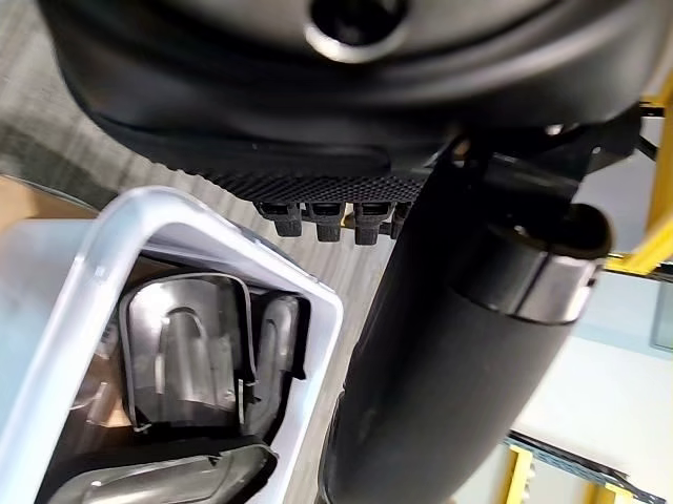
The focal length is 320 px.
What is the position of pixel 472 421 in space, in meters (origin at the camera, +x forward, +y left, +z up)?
(0.063, -0.024, -0.031)

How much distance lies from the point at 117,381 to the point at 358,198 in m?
0.371

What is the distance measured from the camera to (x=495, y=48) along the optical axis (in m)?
0.040

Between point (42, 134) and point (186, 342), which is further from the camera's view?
point (42, 134)

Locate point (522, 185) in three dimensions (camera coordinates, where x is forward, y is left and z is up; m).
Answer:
(0.052, -0.028, 0.013)

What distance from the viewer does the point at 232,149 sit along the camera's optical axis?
57 mm

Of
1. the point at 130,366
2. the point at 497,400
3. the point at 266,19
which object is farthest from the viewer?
the point at 130,366

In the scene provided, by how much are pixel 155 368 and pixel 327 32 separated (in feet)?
1.288

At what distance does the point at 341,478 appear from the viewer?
81 millimetres

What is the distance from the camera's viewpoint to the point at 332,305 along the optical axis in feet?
1.755

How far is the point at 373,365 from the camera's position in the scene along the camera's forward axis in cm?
6.6

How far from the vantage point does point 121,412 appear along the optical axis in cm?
33.1

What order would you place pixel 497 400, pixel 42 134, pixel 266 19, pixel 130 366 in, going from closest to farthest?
pixel 266 19
pixel 497 400
pixel 130 366
pixel 42 134

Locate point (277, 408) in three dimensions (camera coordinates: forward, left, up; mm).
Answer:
(512, 123, -227)

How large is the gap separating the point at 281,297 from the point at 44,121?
18.90 inches

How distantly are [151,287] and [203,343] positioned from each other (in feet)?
0.320

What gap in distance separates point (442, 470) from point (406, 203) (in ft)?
0.311

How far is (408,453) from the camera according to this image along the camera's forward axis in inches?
2.73

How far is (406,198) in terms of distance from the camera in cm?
9.7

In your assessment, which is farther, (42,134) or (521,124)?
(42,134)

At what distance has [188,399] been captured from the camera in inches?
15.00

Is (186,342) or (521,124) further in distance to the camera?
(186,342)
